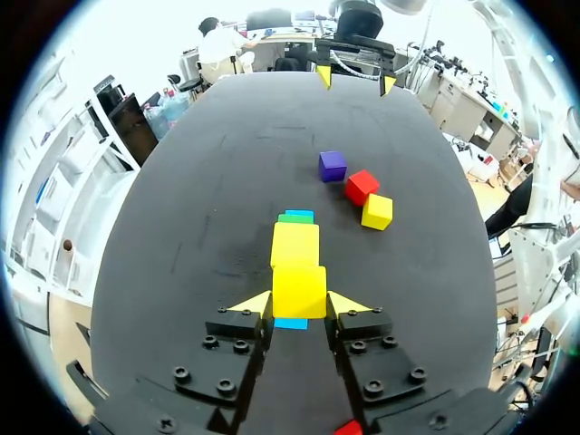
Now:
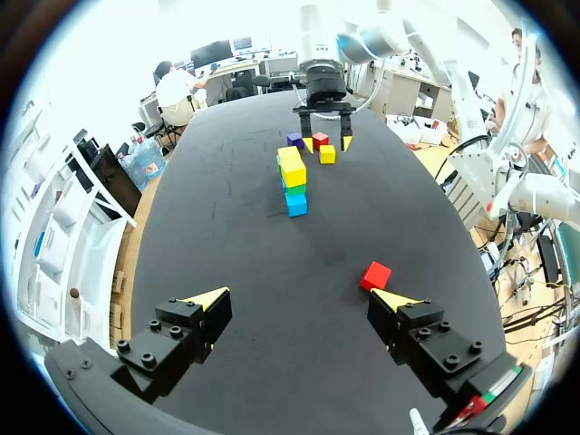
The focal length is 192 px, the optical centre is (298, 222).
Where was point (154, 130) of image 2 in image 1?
[191, 84]
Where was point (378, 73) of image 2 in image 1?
[445, 85]
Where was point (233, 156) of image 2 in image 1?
[230, 163]
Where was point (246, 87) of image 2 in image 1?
[298, 60]
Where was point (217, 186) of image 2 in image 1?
[190, 215]
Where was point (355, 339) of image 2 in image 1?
out of view
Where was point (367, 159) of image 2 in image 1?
[432, 231]
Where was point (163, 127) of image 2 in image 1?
[200, 83]
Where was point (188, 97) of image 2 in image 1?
[232, 58]
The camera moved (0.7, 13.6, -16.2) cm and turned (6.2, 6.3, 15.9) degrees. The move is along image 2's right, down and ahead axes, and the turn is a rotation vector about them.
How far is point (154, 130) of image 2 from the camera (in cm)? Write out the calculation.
Same point in image 1: (191, 84)
Lens distortion: too large to triangulate
Depth ≈ 155.5 cm
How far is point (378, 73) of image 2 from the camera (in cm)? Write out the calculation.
Same point in image 1: (445, 85)
Lens distortion: too large to triangulate
Depth ≈ 153.3 cm
